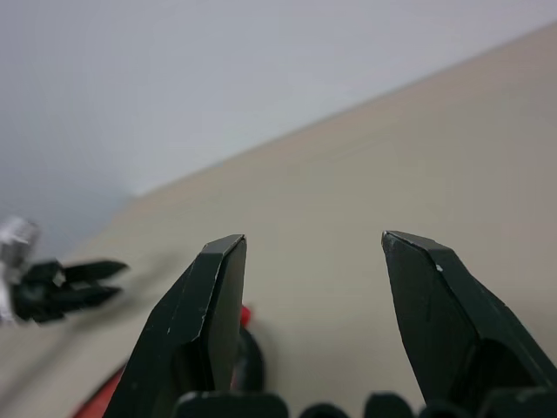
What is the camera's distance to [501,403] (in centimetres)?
5.0

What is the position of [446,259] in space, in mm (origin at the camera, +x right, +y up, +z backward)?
(38, -11, -75)

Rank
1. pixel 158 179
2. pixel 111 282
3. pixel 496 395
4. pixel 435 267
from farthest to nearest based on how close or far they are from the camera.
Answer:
pixel 158 179, pixel 111 282, pixel 435 267, pixel 496 395

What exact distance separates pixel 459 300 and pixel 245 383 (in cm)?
18.0

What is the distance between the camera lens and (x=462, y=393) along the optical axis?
0.213ft

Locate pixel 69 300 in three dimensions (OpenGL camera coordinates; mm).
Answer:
(-232, -104, -385)

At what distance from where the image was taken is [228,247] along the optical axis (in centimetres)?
8.2

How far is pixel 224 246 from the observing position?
8.4 cm

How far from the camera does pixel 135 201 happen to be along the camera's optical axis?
896 mm

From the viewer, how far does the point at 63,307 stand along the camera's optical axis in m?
0.386

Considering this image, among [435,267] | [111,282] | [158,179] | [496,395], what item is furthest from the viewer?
[158,179]

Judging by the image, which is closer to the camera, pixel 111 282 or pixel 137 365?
pixel 137 365

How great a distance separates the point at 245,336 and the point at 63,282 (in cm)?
28.1

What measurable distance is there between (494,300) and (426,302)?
0.043 feet

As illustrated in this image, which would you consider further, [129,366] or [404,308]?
[404,308]

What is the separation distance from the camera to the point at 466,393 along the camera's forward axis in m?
0.065

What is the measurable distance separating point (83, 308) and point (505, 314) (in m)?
0.436

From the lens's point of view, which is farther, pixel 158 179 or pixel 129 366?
pixel 158 179

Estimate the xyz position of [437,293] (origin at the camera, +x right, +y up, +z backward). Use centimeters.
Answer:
(3.3, -1.7, -7.0)

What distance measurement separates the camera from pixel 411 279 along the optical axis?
82 millimetres

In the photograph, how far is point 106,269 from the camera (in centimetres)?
42.6
